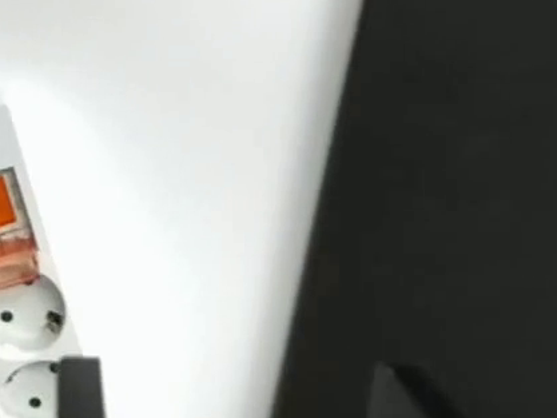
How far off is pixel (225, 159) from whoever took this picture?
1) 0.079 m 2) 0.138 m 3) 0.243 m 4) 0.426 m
4) 0.426 m
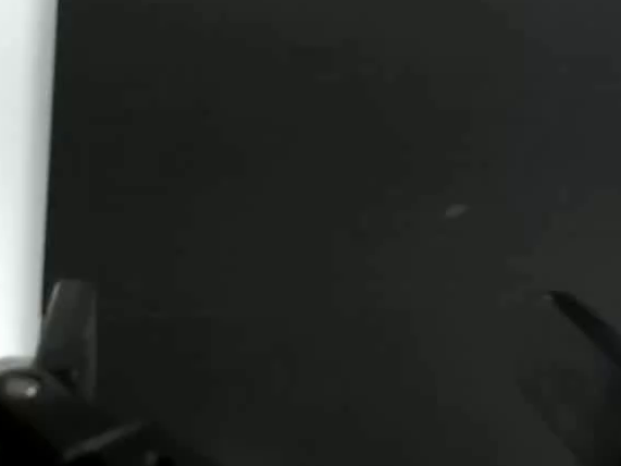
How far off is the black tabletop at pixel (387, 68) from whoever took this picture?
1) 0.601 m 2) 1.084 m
1) 0.601 m
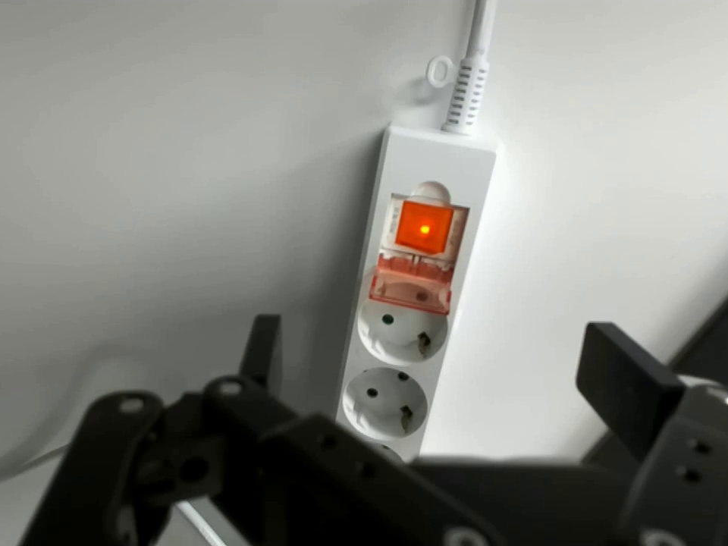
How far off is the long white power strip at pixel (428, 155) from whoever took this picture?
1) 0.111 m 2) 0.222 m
2) 0.222 m
